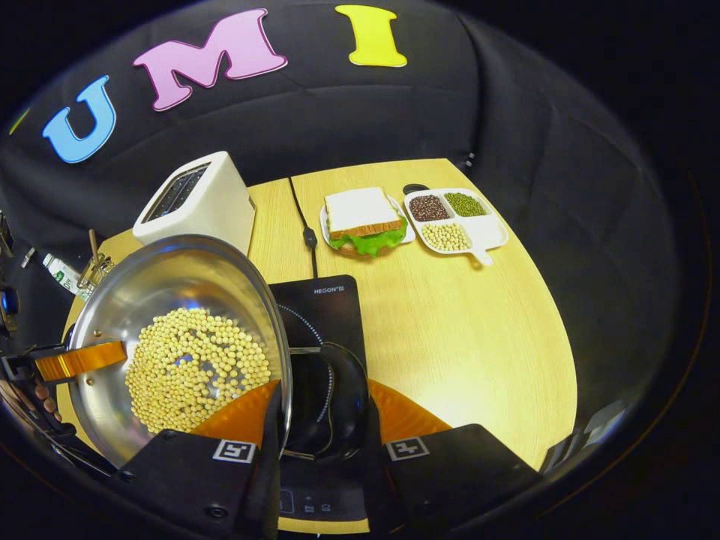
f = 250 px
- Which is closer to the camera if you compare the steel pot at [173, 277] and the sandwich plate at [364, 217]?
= steel pot
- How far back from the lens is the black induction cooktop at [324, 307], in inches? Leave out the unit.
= 10.5
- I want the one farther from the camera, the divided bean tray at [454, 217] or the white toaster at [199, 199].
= divided bean tray
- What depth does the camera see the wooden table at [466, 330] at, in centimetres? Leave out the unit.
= 28.0
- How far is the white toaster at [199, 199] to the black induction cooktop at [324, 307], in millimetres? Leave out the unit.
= 225
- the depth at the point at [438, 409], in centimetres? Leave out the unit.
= 22.3
